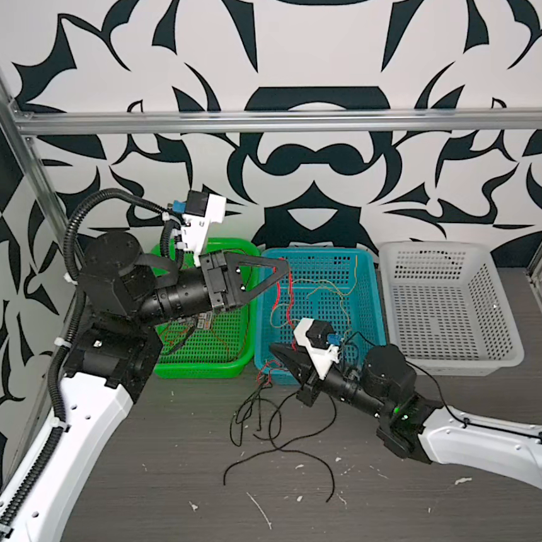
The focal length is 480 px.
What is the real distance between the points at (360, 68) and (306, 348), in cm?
57.5
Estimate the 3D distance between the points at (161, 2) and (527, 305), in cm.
104.5
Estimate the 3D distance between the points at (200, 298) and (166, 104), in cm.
58.5
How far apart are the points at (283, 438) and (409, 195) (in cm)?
63.0
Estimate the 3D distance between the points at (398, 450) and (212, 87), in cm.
75.1
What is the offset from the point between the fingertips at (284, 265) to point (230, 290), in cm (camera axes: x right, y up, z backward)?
-6.3, -3.3, 3.1
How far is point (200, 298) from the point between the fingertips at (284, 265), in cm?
11.3
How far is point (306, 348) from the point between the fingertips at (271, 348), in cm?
11.3
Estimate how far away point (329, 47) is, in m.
0.873
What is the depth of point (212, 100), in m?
0.943
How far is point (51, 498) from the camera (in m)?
0.418
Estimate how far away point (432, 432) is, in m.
0.613
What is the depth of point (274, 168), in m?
1.049
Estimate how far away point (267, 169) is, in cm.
106.2
